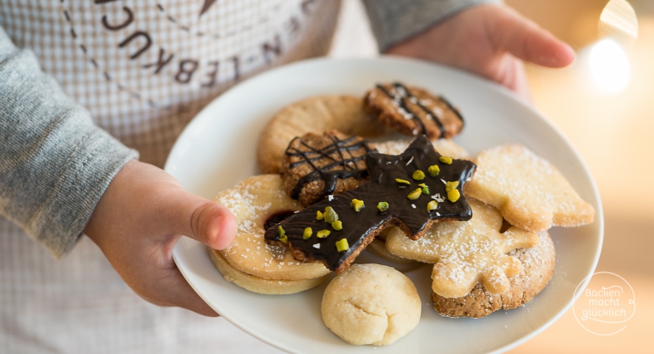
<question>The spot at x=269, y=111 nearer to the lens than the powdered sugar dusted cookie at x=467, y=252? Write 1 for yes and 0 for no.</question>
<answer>0</answer>
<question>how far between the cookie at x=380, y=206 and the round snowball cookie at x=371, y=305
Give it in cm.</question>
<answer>About 3.7 cm.</answer>
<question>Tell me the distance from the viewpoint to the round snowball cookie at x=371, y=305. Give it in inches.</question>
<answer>The depth is 11.0 in.</answer>
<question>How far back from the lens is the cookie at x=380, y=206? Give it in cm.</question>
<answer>I'd say 29.2 cm.</answer>
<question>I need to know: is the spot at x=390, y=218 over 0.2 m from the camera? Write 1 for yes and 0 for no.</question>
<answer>1</answer>
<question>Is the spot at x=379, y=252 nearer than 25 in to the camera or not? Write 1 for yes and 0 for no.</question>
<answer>1</answer>
